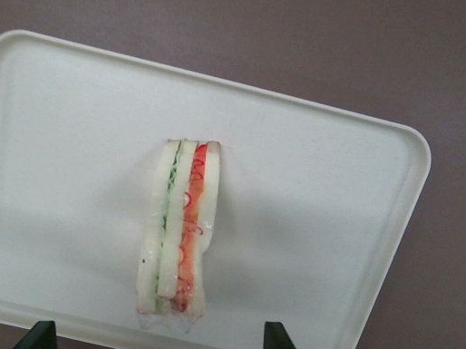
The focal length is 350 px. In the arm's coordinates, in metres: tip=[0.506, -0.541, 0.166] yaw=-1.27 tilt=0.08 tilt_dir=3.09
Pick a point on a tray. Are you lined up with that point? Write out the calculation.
Tray: at (24, 128)
Going straight down, the gripper lands at: (175, 256)
Gap right in the image ≈ -0.133 m
Gap up in the image ≈ 0.091 m
Image right, in the arm's axes = (cos(yaw), sin(yaw)) = (cos(-1.27), sin(-1.27)) = (0.296, -0.955)
Image up, in the arm's axes = (-sin(yaw), cos(yaw)) = (0.955, 0.296)
Move = gap right × image right + gap up × image up = -0.133 × (0.296, -0.955) + 0.091 × (0.955, 0.296) = (0.048, 0.154) m
New position = tip + move = (0.506, -0.541) + (0.048, 0.154) = (0.554, -0.387) m
Distance to move = √(0.048² + 0.154²) = 0.161 m
Lined up (within 0.02 m)? 0.161 ≥ 0.02, so no
